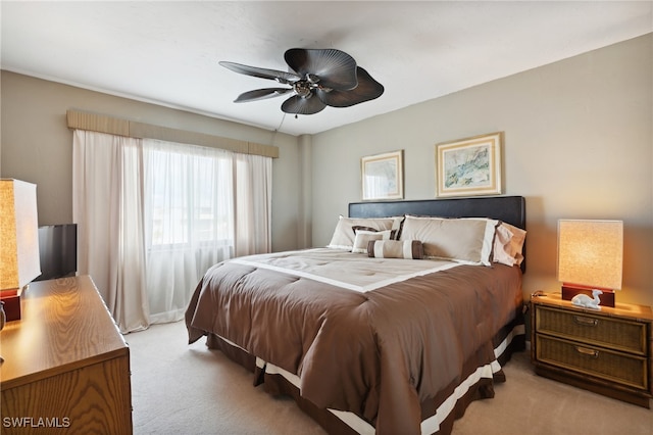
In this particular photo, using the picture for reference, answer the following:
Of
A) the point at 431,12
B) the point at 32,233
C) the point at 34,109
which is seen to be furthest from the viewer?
the point at 34,109

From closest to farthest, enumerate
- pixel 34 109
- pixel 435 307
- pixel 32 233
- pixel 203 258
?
pixel 32 233, pixel 435 307, pixel 34 109, pixel 203 258

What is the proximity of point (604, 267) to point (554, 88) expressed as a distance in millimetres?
1568

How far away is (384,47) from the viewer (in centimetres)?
235

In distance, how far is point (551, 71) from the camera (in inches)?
103

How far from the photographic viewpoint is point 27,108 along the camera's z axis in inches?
108

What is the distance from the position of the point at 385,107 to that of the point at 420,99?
45 cm

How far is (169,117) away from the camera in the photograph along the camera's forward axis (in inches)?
140

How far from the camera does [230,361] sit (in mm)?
2451

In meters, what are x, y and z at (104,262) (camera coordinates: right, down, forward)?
(-2.29, 0.47, 3.07)

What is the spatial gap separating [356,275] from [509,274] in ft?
4.43

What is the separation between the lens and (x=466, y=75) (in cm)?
284

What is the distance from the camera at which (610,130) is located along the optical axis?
7.68 feet

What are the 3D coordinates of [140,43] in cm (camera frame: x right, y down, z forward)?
(-141, -132, 226)

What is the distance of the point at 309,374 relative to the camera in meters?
1.38

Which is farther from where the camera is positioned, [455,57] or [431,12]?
[455,57]

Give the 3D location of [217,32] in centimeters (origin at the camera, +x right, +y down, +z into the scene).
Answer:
(-78, -133, 214)

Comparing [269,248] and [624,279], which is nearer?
[624,279]

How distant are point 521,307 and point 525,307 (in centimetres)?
10

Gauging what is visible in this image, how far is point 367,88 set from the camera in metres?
2.20

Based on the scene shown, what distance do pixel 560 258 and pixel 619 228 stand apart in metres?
0.39

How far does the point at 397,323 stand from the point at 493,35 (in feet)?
7.19

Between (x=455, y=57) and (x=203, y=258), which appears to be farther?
(x=203, y=258)
